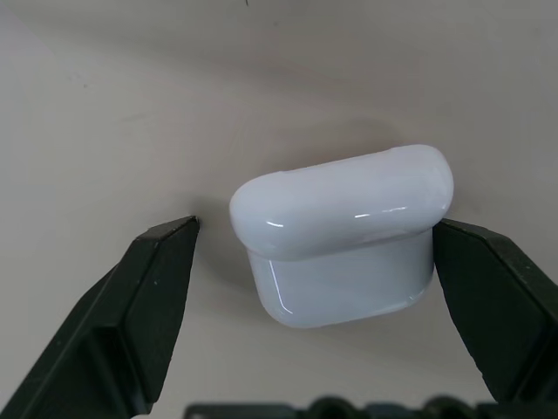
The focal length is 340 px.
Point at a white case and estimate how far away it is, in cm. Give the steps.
Location: (342, 236)
Edge pixels: (249, 259), (439, 220)
Span in pixels = √((439 - 249)² + (259 - 220)²) = 194 px
Real span ≈ 4.7 cm
Distance from the camera = focal length · real span / span in pixels = 340 · 4.7 / 194 = 8.2 cm
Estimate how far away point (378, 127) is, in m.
0.093
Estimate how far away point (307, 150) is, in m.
0.095
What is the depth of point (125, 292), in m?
0.063
